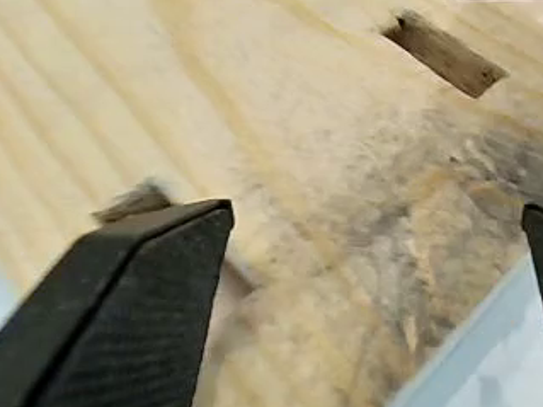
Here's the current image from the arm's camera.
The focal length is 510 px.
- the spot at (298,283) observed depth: 0.10 m.
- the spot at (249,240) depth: 0.11 m.
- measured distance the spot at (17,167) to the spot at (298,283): 0.07 m.
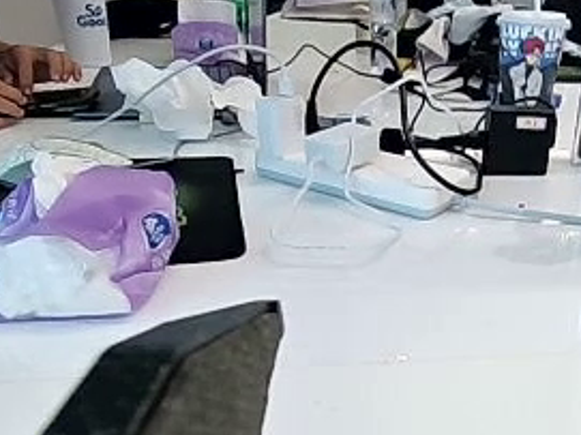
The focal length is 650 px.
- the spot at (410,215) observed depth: 0.60 m.
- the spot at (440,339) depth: 0.40 m.
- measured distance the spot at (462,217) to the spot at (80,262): 0.33 m.
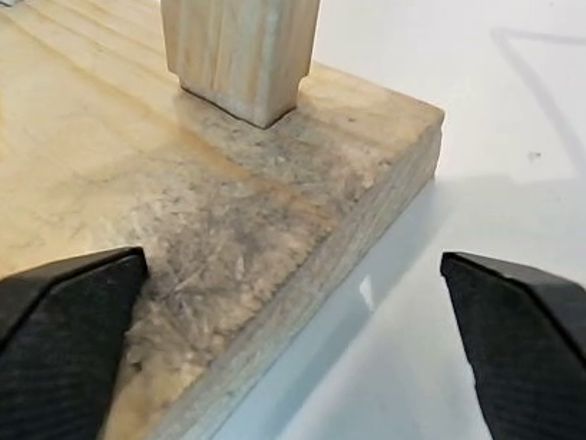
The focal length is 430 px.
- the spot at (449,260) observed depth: 0.09 m.
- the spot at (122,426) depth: 0.08 m.
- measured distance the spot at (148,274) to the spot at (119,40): 0.12 m.
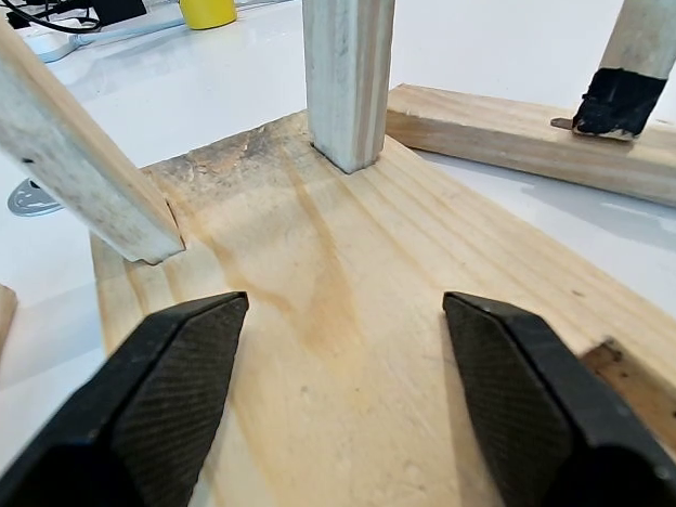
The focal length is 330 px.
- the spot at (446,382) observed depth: 0.08 m.
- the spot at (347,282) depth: 0.11 m.
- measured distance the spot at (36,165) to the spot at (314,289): 0.09 m.
